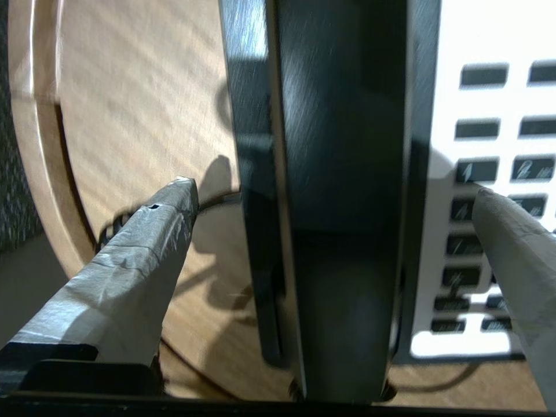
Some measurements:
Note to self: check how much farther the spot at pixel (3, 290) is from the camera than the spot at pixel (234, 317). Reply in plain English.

by 13.3 centimeters

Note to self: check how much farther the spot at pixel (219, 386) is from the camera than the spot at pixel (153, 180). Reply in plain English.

by 4.1 centimeters

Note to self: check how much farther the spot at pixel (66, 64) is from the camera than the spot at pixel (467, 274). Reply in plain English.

by 2.4 centimeters

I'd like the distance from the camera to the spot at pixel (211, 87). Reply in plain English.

Close to 17.2 centimeters.

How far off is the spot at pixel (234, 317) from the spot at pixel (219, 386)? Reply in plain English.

The distance is about 5.2 centimeters.

